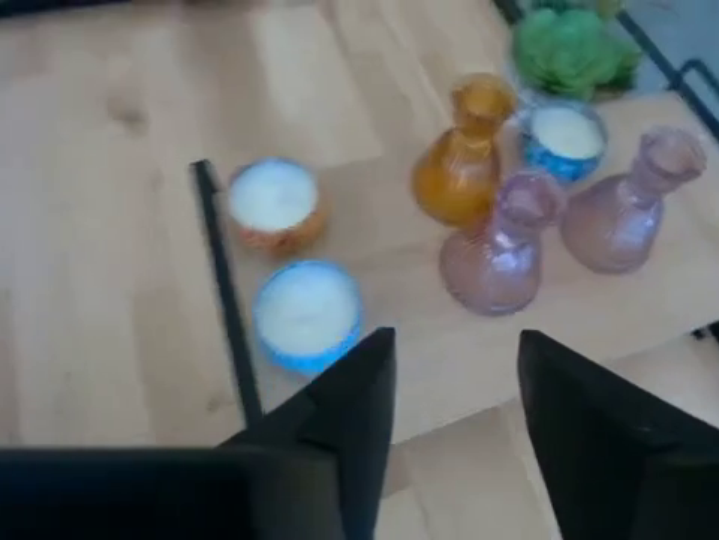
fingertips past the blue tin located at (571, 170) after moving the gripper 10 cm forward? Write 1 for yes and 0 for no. 0
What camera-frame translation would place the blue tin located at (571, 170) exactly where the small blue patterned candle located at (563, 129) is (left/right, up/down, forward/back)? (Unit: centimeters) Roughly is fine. Left: 0 cm, up: 3 cm and forward: 0 cm.
